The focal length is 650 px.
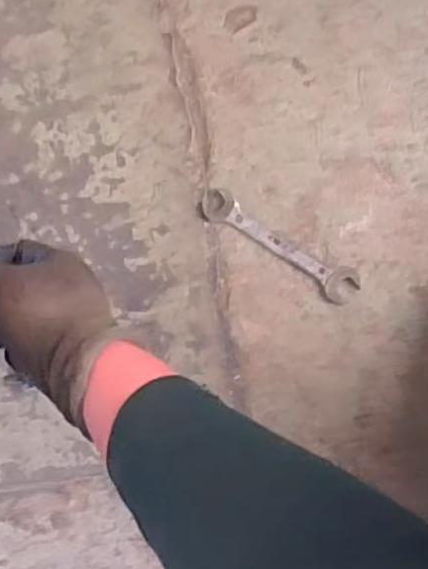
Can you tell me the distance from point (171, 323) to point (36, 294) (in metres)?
0.277

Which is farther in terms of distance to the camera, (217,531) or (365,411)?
(365,411)

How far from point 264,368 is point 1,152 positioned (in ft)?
1.155

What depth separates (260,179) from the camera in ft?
2.194

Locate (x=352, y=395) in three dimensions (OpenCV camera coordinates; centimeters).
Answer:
(14.0, 11.3, 65.1)

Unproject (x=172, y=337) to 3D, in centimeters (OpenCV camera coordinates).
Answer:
(-4.2, 5.5, 66.7)

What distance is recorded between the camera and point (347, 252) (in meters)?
0.659

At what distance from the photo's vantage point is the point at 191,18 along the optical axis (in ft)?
2.254

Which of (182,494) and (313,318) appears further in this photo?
(313,318)

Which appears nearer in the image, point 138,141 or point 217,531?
point 217,531

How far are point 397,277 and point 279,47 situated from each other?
260 millimetres

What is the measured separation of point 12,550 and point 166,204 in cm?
39.7

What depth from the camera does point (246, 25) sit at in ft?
2.245

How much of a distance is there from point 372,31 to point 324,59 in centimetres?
5.5

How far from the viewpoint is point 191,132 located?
67.9 centimetres

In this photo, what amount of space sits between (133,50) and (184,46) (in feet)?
0.174

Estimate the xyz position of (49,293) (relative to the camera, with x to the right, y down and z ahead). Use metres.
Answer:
(-0.101, 0.006, 0.404)

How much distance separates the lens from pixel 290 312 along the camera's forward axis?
66.0 centimetres

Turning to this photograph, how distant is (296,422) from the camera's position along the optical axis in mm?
658

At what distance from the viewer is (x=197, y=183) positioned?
2.205 ft

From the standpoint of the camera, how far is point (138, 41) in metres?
0.691
